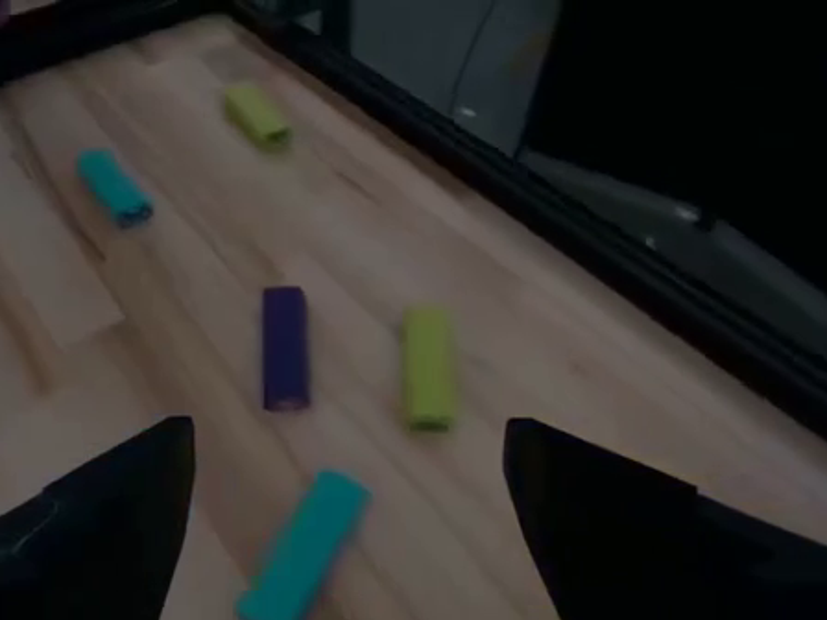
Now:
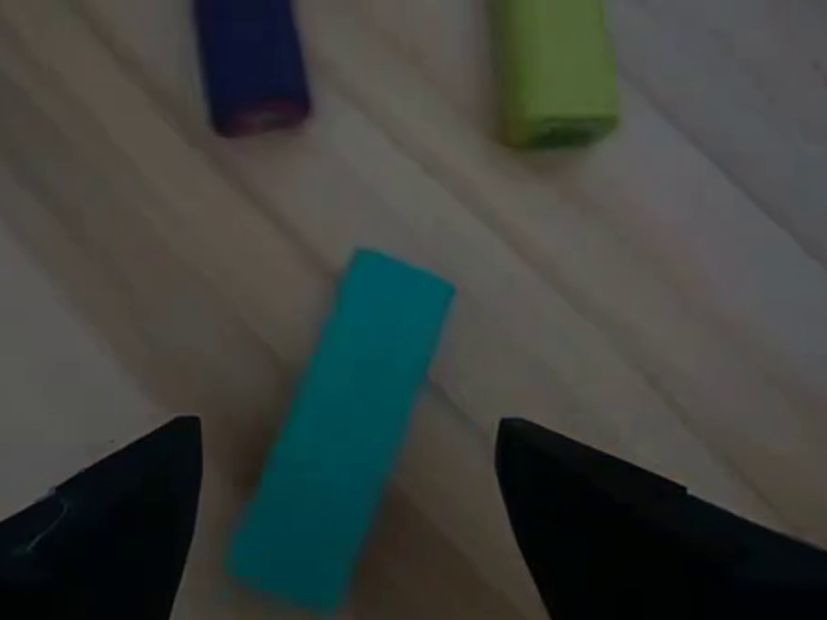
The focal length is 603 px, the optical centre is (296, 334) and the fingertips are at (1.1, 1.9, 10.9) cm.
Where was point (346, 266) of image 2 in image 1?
[317, 478]
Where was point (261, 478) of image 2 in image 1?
[260, 571]
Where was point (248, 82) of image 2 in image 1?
[281, 383]
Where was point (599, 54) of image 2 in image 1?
[446, 389]
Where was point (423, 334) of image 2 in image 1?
[349, 510]
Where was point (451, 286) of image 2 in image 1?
[367, 491]
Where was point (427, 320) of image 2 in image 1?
[352, 504]
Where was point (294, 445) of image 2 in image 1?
[279, 554]
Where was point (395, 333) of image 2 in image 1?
[335, 507]
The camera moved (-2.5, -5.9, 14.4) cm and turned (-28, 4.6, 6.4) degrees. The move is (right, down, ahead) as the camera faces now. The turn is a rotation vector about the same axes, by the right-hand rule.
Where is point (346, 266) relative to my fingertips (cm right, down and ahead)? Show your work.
In image 1: (317, 478)
Lens distortion: small
Without the rotation = (317, 478) rotated by (28, -4.6, -6.4) degrees = (267, 177)
Shift in y = 177 - 266 = -89 px
Pixels from centre = 177 - 334 = -157 px
Depth = (focal length · move down - pixels from centre · move ahead) / shift = (603 · (-5.9) - (-157) · 14.4) / (-89) = (-3557.7 - (-2260.8)) / (-89) = -1296.9 / (-89) = 14.6 cm
Right of the camera = (x - centre x) · depth / focal length = (346 - 296) · 14.6 / 603 = 1.2 cm
Down from the camera = (y - centre y) · depth / focal length = (266 - 334) · 14.6 / 603 = -1.6 cm
From the fingertips = (right, down, depth) - fingertips = (1.2, -1.6, 14.6) - (1.1, 1.9, 10.9) = (0.1, -3.5, 3.7) cm
If I closed now, would that point be between the fingertips? no
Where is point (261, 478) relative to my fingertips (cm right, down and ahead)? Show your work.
In image 1: (260, 571)
Lens distortion: small
Without the rotation = (260, 571) rotated by (28, -4.6, -6.4) degrees = (223, 271)
Shift in y = 271 - 478 = -207 px
Pixels from centre = 271 - 334 = -63 px
Depth = (focal length · move down - pixels from centre · move ahead) / shift = (603 · (-5.9) - (-63) · 14.4) / (-207) = (-3557.7 - (-907.2)) / (-207) = -2650.5 / (-207) = 12.8 cm
Right of the camera = (x - centre x) · depth / focal length = (261 - 296) · 12.8 / 603 = -0.7 cm
Down from the camera = (y - centre y) · depth / focal length = (478 - 334) · 12.8 / 603 = 3.1 cm
From the fingertips = (right, down, depth) - fingertips = (-0.7, 3.1, 12.8) - (1.1, 1.9, 10.9) = (-1.8, 1.2, 1.9) cm
If I closed now, would that point be between the fingertips? no
